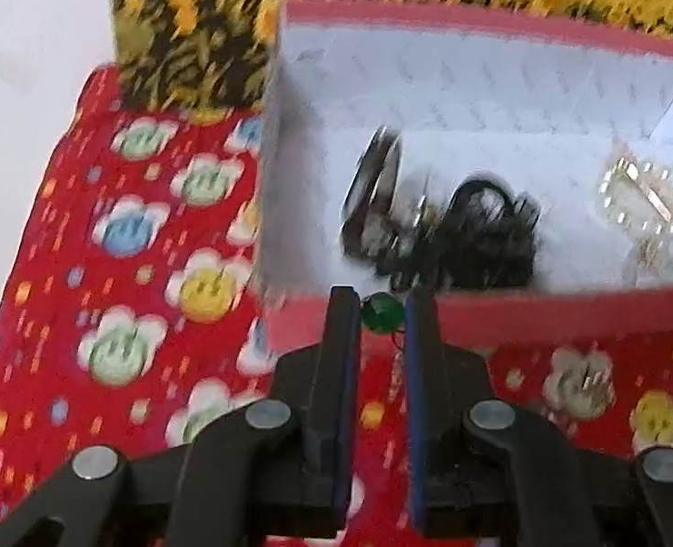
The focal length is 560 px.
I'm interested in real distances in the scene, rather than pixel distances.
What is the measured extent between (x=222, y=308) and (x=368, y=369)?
71mm

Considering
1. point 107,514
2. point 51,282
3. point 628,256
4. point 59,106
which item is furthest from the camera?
point 59,106

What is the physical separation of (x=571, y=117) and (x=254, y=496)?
13.59 inches

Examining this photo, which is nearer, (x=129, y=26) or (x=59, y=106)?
(x=129, y=26)

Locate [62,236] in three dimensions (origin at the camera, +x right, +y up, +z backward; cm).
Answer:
(-14.5, 1.4, -26.9)

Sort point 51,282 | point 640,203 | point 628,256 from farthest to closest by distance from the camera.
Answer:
point 640,203 > point 628,256 > point 51,282

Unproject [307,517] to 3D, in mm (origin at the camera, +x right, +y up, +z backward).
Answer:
(-4, -34, -72)

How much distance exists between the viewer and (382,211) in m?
0.281

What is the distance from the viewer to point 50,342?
0.230 m

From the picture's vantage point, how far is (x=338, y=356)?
98mm

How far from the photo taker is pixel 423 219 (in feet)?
0.919

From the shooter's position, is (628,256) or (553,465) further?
(628,256)

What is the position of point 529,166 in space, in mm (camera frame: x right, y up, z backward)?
(119, 64, -324)

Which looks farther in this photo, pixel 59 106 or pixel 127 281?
pixel 59 106

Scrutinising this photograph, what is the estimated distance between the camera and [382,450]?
21.7 cm

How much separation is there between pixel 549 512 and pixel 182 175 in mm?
281

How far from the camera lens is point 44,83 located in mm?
377

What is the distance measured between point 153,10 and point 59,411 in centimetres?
22.9

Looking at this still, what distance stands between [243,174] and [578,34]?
0.214m

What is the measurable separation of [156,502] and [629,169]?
0.326 metres

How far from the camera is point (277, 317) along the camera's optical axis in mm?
214

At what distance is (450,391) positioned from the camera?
90mm

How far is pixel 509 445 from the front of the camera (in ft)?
0.240
